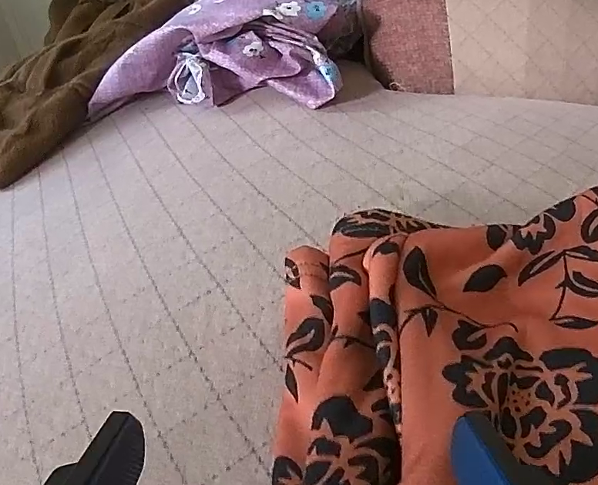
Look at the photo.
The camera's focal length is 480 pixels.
How far is the point at (408, 409) from me, looking through this camera?
=> Its depth is about 5.6 in.
Note to self: check how much farther the point at (327, 20) is from the camera than the point at (263, 316).
=> By about 8.4 in.
Is the point at (565, 472) or is the point at (462, 236) the farther one from the camera?
=> The point at (462, 236).
How far does the point at (486, 2) lie from the point of view of this shot?
=> Estimated at 18.4 in.
What depth would a depth sensor at the camera report for the point at (369, 202)?
=> Looks like 13.3 in.
Please estimate how far the point at (462, 236) lies from the point at (327, 20).
=> Around 13.8 in.
